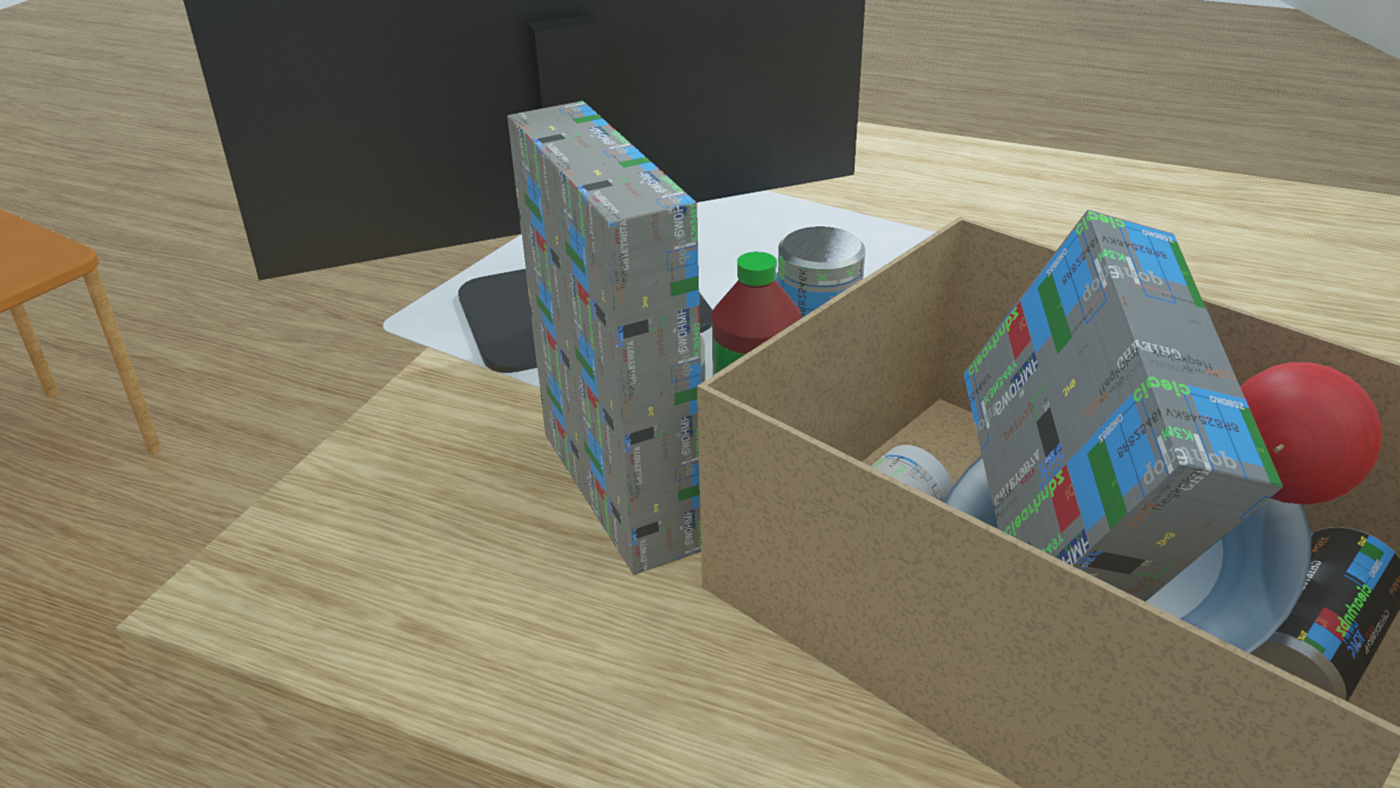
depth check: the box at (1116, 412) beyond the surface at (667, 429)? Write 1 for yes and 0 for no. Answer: 0
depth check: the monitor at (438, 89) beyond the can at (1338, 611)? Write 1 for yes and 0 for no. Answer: 1
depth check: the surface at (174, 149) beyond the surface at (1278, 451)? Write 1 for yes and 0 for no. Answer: 1
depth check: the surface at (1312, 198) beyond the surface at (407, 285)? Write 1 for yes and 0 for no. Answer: 0
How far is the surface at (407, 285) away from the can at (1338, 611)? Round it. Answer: About 102 inches apart.
